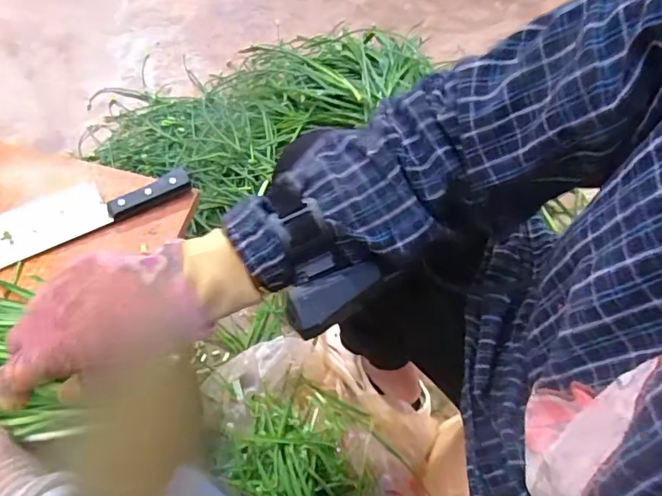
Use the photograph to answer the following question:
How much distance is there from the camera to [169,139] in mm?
924

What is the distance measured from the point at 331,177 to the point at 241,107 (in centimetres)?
75.0

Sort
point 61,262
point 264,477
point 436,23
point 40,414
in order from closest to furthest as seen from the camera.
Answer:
point 40,414 → point 61,262 → point 264,477 → point 436,23

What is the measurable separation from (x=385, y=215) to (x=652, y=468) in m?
0.209

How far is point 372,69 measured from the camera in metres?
0.909

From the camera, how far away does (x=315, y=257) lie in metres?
0.348

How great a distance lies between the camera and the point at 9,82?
3.571 feet

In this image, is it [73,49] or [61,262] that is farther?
[73,49]

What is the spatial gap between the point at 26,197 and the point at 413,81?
617 millimetres

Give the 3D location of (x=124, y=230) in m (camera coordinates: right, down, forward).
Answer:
(-0.238, -0.020, 0.556)

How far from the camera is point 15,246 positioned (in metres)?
0.524

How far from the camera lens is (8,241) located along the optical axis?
1.718 ft

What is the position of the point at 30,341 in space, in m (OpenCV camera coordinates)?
(-0.179, 0.056, 0.283)

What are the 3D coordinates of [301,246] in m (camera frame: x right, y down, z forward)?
(-0.020, -0.001, 0.338)

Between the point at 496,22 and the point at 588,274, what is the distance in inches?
54.41

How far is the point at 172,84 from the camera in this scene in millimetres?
1149

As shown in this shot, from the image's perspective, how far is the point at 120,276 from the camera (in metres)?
0.308

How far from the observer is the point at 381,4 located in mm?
1439

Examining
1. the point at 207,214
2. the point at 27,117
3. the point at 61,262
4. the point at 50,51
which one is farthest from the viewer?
the point at 50,51

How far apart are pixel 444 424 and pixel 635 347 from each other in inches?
22.67

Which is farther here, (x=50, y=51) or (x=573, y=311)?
(x=50, y=51)

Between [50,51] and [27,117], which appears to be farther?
[50,51]

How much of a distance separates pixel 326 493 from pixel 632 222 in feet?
1.755
